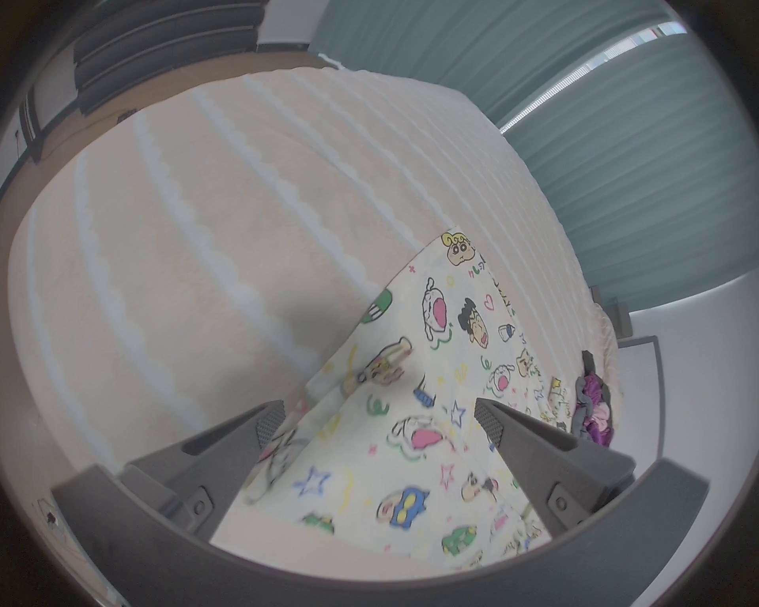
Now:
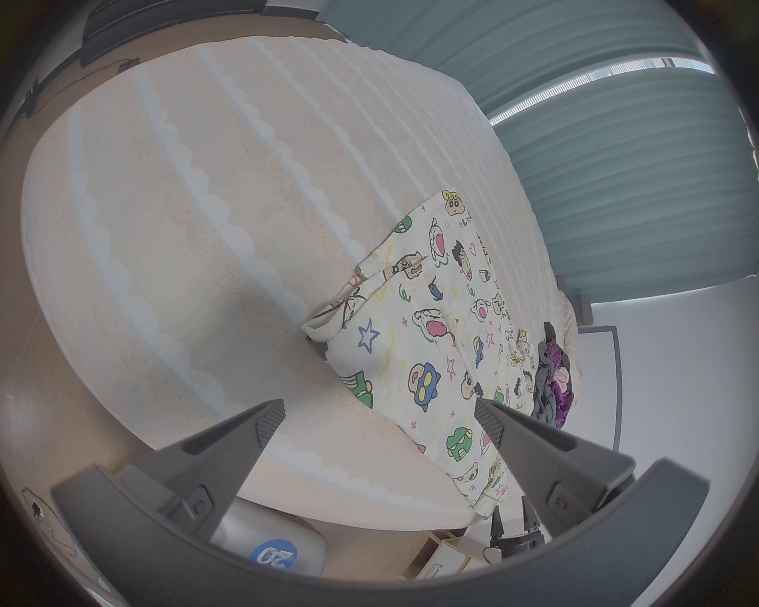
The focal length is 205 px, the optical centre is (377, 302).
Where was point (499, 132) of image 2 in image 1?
[511, 139]
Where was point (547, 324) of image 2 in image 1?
[585, 353]
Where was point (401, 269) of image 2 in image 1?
[370, 377]
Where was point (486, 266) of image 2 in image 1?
[508, 319]
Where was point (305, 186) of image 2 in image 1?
[230, 286]
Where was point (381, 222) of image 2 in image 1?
[344, 310]
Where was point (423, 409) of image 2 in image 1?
[405, 527]
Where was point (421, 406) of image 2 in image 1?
[401, 526]
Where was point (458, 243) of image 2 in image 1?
[468, 302]
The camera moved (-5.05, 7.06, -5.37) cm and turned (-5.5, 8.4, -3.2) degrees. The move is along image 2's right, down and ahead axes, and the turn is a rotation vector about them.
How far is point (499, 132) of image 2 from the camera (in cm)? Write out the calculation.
Match in image 1: (511, 139)
Lens distortion: too large to triangulate
Depth by eye ~ 92.6 cm
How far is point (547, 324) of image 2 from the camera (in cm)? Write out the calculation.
Match in image 1: (585, 353)
Lens distortion: too large to triangulate
Depth by eye ~ 66.5 cm
